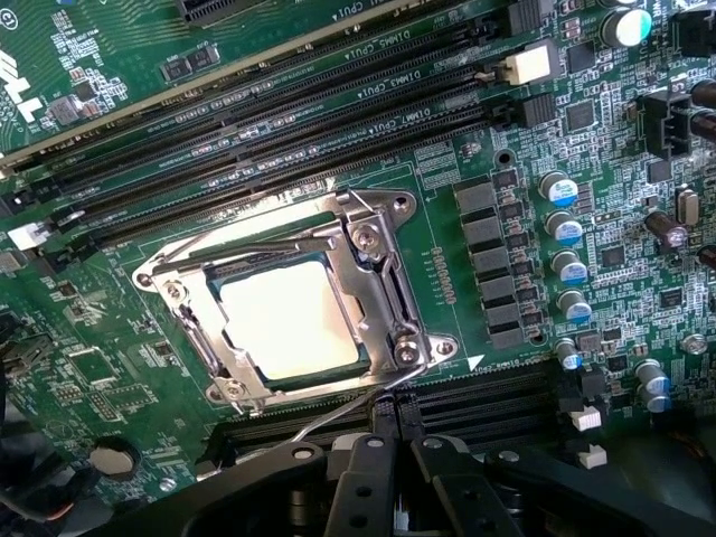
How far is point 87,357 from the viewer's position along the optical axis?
0.578 ft

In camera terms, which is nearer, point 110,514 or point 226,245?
point 226,245

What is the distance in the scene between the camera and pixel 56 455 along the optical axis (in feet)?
0.720

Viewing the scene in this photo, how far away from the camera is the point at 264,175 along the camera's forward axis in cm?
13.1

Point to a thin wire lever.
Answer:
(326,420)

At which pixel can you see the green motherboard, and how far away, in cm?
[102, 370], 17.9 cm

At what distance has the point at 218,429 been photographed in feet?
0.609

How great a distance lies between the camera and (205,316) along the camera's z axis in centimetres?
15.2

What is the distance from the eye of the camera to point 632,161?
0.123 metres

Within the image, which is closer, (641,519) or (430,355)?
(641,519)

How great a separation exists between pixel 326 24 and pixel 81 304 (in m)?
0.132

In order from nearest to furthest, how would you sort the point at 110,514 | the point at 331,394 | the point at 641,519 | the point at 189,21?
1. the point at 641,519
2. the point at 189,21
3. the point at 331,394
4. the point at 110,514

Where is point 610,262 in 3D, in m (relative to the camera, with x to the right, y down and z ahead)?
(0.079, -0.003, 0.137)

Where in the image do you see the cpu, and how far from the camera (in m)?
(289, 319), 0.149 m

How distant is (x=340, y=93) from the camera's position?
119 mm

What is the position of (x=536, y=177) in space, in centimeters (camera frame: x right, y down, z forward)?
(5.2, -2.8, 12.7)

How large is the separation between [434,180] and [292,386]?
91mm

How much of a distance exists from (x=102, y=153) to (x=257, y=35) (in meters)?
0.061

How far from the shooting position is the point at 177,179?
13.4 centimetres

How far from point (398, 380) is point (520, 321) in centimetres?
4.8
